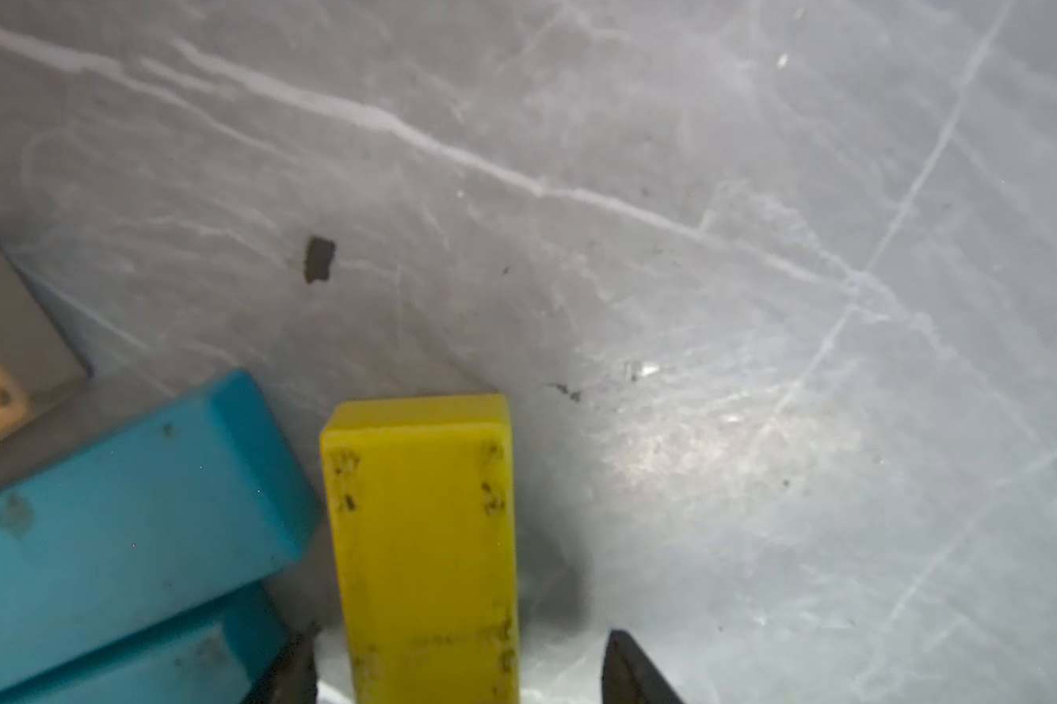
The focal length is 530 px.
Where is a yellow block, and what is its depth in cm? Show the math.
Position in the image: (413, 456)
Edge pixels: (347, 625), (515, 619)
Span in the image = sqrt((515 - 347)^2 + (625 - 619)^2) = 168 px
Physical span ≈ 2.7 cm
Distance from the camera = focal length * physical span / span in the image = 530 * 2.7 / 168 = 8.5 cm
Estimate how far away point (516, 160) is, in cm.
8.2
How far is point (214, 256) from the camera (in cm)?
8.7
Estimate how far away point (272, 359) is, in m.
0.09
